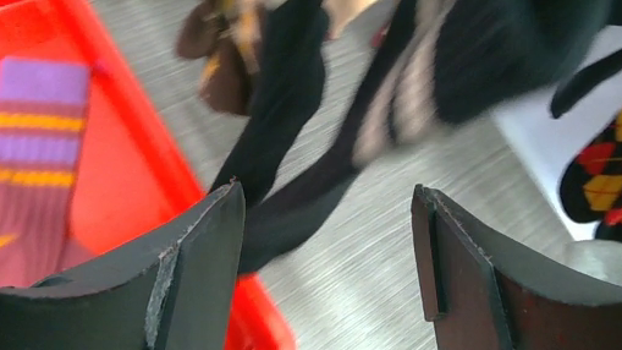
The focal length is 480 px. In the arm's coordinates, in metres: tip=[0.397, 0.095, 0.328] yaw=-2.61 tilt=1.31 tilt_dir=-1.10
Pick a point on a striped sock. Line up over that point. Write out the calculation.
Striped sock: at (12, 245)
Going straight down, the gripper lands at: (262, 294)
Error right in the picture ≈ -0.188 m
Error up in the picture ≈ 0.031 m
Picture right, in the arm's axes = (cos(yaw), sin(yaw)) = (cos(-2.61), sin(-2.61)) = (-0.862, -0.507)
Picture up, in the arm's axes = (-sin(yaw), cos(yaw)) = (0.507, -0.862)
Move = error right × picture right + error up × picture up = -0.188 × (-0.862, -0.507) + 0.031 × (0.507, -0.862) = (0.178, 0.069) m
Goal = tip + move = (0.397, 0.095) + (0.178, 0.069) = (0.575, 0.164) m
Distance to move = √(0.178² + 0.069²) = 0.191 m
Lined up already (within 0.02 m)? 0.191 ≥ 0.02, so no
